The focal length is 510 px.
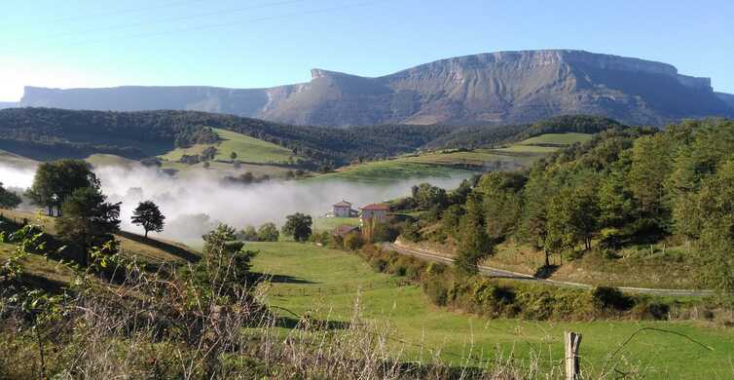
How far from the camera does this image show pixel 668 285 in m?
37.4

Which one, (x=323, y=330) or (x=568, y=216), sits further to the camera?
(x=568, y=216)

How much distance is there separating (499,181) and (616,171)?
1975 centimetres

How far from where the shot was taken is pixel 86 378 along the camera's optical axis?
436cm

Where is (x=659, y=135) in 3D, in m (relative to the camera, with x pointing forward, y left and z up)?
(66.81, -38.64, 7.14)

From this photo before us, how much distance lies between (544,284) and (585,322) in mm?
9126

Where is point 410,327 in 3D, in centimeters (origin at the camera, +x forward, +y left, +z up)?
(3338, -286, -909)

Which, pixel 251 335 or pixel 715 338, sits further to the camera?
pixel 715 338

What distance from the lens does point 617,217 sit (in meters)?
46.3

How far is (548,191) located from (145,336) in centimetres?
6088

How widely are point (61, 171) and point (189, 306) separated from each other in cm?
6102

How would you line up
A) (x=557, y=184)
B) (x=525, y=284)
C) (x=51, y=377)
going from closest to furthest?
(x=51, y=377), (x=525, y=284), (x=557, y=184)

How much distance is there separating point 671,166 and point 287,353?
57.6 m

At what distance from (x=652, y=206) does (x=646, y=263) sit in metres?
11.5

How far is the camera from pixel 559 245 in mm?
47719

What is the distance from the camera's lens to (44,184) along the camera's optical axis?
55.8 meters

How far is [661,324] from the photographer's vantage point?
1059 inches

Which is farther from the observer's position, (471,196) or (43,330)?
(471,196)

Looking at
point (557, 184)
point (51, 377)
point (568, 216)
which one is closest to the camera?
point (51, 377)

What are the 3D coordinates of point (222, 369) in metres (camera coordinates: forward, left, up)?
(5.06, 1.45, -1.80)

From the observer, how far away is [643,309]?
30.0 m

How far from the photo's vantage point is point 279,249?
79938mm

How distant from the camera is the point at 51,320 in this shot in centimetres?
589
